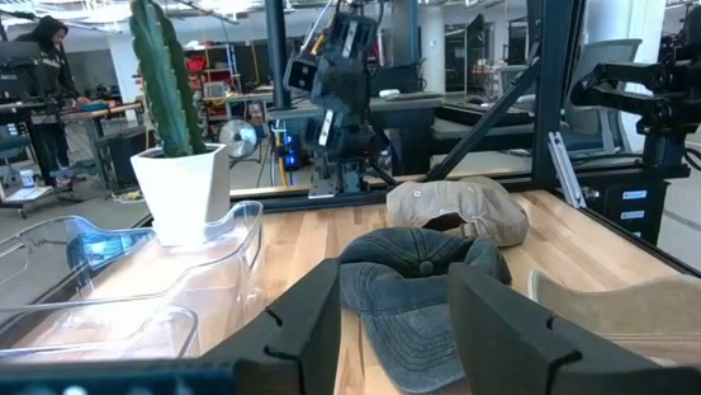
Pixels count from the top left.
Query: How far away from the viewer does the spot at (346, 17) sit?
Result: 0.525 meters
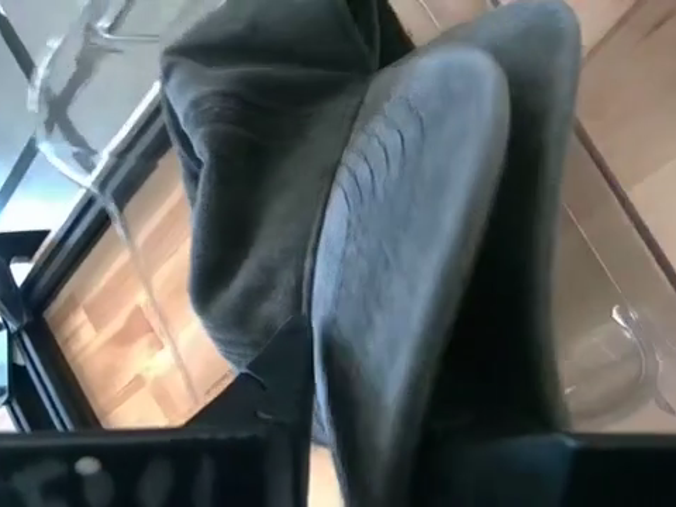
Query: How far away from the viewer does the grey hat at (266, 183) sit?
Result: 0.181 meters
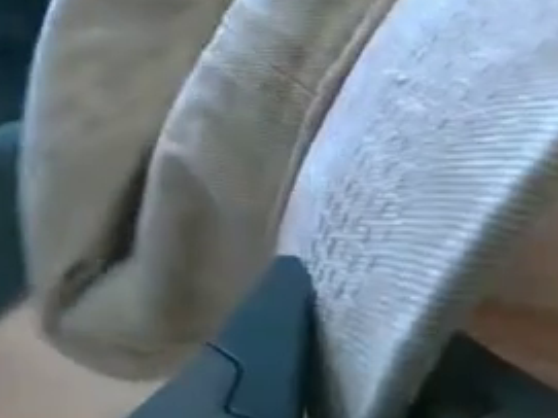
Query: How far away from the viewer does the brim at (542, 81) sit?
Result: 0.070 meters
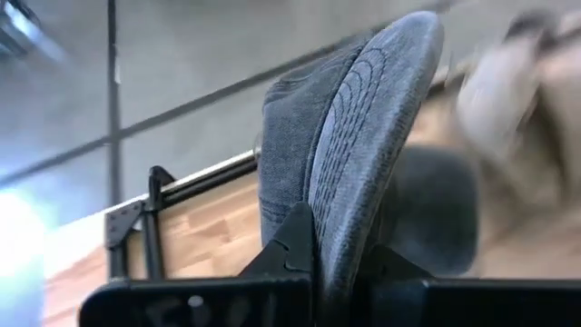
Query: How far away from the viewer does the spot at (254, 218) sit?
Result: 0.448 meters
